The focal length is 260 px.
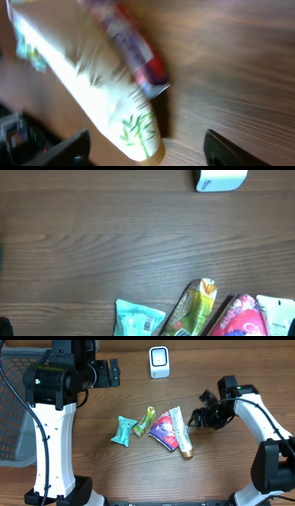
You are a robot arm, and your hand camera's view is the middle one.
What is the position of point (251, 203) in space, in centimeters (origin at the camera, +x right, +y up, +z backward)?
(21.3, 10.2, -52.7)

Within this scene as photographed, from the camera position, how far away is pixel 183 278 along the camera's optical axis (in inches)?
19.15

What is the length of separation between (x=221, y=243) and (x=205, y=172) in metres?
0.138

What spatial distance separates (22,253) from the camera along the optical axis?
1.531ft

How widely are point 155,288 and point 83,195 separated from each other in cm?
22.4

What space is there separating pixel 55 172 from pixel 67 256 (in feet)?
0.555

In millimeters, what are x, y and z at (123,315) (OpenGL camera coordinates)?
(-39, -103, -436)

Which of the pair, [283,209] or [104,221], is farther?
[283,209]

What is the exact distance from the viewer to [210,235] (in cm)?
50.6

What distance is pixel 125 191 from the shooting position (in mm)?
505

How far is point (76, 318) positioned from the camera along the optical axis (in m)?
0.457

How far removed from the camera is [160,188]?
1.685 ft

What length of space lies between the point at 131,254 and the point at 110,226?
66 mm

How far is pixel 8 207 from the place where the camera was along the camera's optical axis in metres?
0.478

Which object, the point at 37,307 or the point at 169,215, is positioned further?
the point at 169,215

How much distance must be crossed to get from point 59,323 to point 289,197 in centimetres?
51.4

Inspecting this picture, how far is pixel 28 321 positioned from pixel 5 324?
0.403m

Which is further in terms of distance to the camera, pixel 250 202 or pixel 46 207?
pixel 250 202

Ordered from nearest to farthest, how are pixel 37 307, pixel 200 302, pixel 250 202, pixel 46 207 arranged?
pixel 200 302, pixel 37 307, pixel 46 207, pixel 250 202

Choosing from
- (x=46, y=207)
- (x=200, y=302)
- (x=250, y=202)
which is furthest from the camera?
(x=250, y=202)

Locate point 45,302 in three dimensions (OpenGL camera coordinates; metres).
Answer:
(-0.177, -0.086, -0.456)

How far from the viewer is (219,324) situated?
43.6 cm

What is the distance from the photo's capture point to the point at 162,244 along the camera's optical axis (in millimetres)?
494
